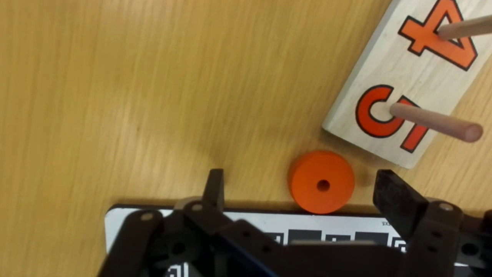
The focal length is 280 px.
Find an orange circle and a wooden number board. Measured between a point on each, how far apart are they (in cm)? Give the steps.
Orange circle: pixel (316, 173), depth ≈ 15.5 cm
Wooden number board: pixel (407, 84), depth ≈ 14.0 cm
Offset across the image ≈ 6.1 cm
Depth offset = 15.5 − 14.0 = 1.5 cm
Distance = √(offset across the image² + depth offset²) = √(6.1² + 1.5²) = 6.3 cm
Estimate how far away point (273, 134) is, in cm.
15.8
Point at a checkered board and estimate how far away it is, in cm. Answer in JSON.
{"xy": [265, 219], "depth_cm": 16.8}
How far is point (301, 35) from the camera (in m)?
0.144
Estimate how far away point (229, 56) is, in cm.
14.6
